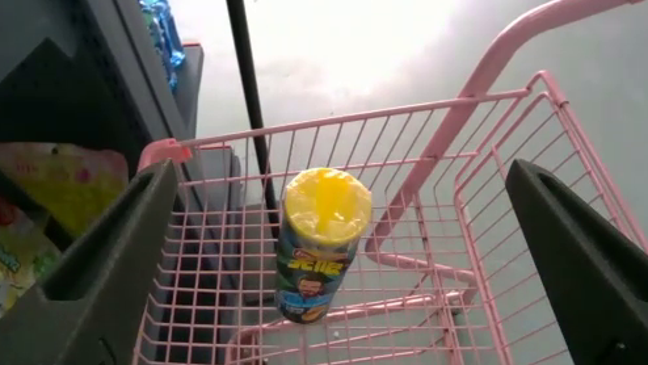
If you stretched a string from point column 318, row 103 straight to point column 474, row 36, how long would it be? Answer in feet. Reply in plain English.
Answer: The distance is about 2.4 feet.
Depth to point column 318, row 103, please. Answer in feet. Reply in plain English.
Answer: It's about 4.8 feet away.
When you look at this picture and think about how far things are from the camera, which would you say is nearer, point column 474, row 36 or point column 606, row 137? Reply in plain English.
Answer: Point column 606, row 137, I think.
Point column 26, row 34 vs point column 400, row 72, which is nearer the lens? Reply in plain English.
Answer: Point column 26, row 34, it seems.
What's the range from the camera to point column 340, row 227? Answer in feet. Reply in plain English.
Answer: I'd estimate 1.0 feet.
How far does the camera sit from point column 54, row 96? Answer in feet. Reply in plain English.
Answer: I'd say 1.4 feet.
